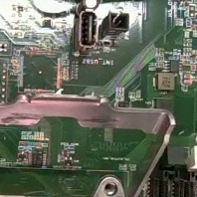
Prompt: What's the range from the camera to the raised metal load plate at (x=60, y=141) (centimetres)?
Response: Approximately 16.0 centimetres.

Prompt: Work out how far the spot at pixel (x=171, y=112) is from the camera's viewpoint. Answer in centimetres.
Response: Around 17.0 centimetres.

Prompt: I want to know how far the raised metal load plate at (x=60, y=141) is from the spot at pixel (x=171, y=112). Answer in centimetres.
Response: I get 4.7 centimetres.

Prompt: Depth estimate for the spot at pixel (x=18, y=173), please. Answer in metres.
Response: Looks like 0.155 metres.

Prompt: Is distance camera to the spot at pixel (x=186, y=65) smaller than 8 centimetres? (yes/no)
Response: No

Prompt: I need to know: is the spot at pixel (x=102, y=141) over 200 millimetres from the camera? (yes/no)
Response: No

